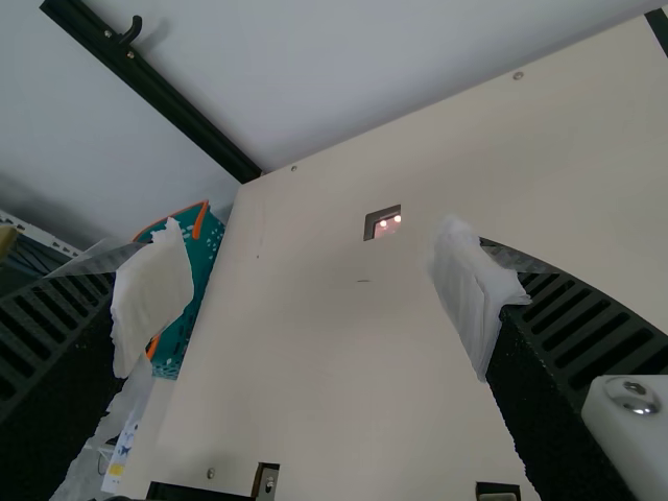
- the surface at column 468, row 448 depth from viewpoint: 39.9 centimetres.
- the surface at column 642, row 125 depth from viewpoint: 45.9 centimetres.
- the surface at column 331, row 297 depth from viewpoint: 60.1 centimetres.
- the surface at column 50, row 111 depth from viewpoint: 88.4 centimetres.
- the surface at column 622, row 25 depth from viewpoint: 54.7 centimetres.
- the surface at column 111, row 128 depth from viewpoint: 90.4 centimetres.
- the surface at column 213, row 16 observed depth: 67.1 centimetres.
- real distance the surface at column 111, row 128 to the surface at column 213, row 16: 39.5 centimetres.
